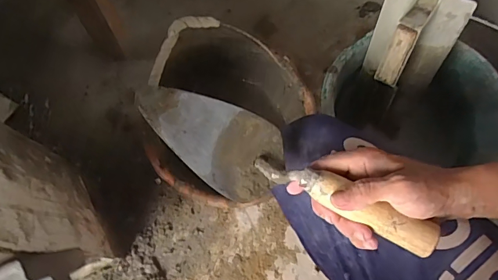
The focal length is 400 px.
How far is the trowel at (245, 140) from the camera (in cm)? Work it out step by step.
Edge pixels: (146, 88), (422, 258)
Physical size ~ 31.3 cm
Size in the image = sqrt((422 - 146)**2 + (258 - 88)**2) = 324 px
Distance from the camera = focal length * physical size / size in the image = 400 * 31.3 / 324 = 38.6 cm
